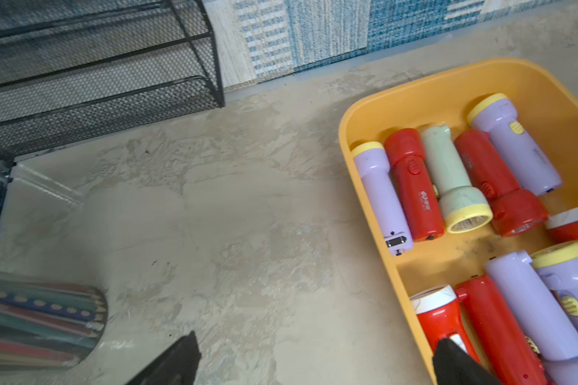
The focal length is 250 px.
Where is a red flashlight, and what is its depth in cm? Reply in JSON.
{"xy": [520, 213], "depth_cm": 24.5}
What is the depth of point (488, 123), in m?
0.299
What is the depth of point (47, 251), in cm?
31.2
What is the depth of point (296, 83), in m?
0.391
